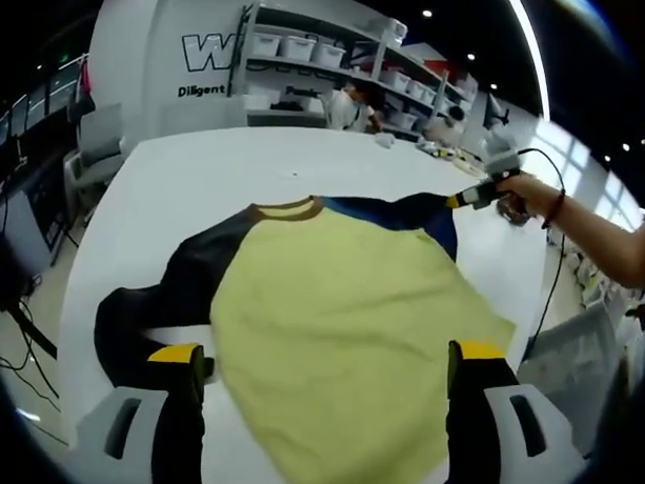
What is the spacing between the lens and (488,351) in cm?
7.4

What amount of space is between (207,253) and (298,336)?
0.15 meters

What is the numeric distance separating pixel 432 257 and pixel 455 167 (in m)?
1.14

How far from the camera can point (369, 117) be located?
1740 mm

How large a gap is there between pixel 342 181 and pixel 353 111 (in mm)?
1393

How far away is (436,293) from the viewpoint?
0.28m

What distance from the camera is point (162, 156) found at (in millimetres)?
519

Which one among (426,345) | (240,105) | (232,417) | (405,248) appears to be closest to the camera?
(232,417)

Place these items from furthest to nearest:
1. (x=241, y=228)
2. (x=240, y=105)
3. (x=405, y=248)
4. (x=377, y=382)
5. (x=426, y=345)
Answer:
(x=240, y=105) > (x=405, y=248) > (x=241, y=228) > (x=426, y=345) > (x=377, y=382)

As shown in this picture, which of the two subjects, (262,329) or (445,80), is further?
(445,80)

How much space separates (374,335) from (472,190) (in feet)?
0.91

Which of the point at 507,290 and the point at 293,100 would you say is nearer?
the point at 507,290

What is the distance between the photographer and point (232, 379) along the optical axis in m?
0.16

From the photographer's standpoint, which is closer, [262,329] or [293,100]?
[262,329]

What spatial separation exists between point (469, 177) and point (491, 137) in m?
1.06

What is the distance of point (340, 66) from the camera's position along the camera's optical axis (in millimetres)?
2280

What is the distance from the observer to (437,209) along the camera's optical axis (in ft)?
1.22

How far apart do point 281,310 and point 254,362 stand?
64 mm

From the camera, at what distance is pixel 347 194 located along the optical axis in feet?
1.58

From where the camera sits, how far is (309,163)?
1.952 ft

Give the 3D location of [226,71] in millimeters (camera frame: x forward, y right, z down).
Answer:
(1711, -1031, -1847)

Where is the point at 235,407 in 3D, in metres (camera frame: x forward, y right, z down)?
(0.138, -0.074, 0.138)

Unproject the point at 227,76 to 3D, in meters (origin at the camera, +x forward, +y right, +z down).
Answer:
(1.760, -1.025, -1.800)
